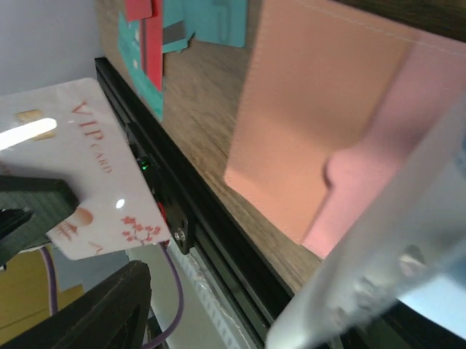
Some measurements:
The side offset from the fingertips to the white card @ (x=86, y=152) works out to 5.8cm to the left.
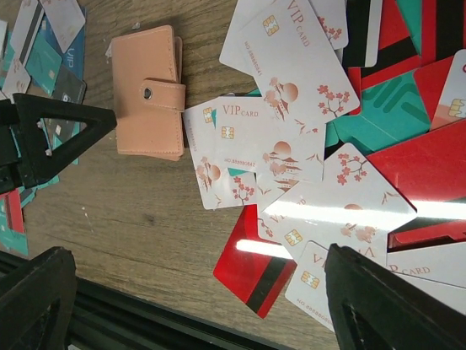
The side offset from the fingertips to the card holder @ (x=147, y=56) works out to 4.4cm to the left.
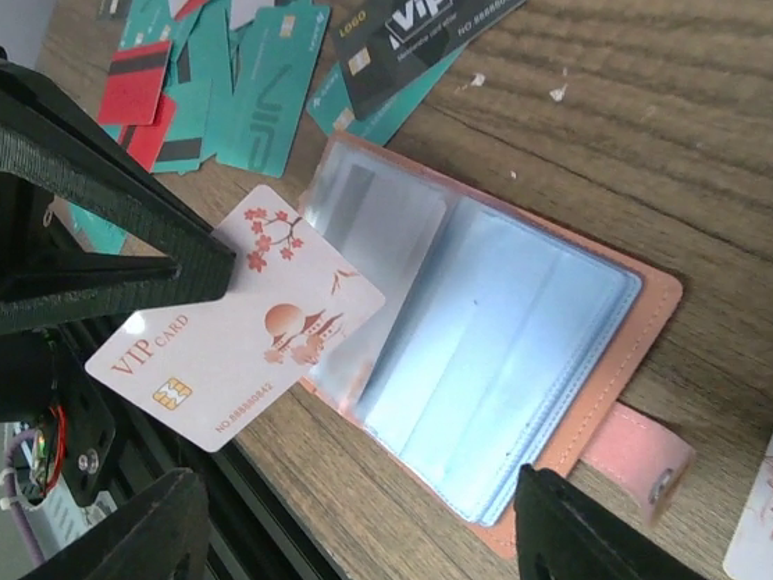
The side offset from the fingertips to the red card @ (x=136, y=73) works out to 15.2cm to the left.
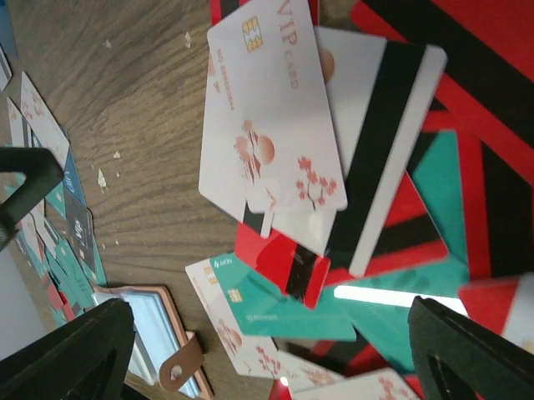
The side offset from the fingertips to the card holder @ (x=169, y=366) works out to 6.7cm to the left.
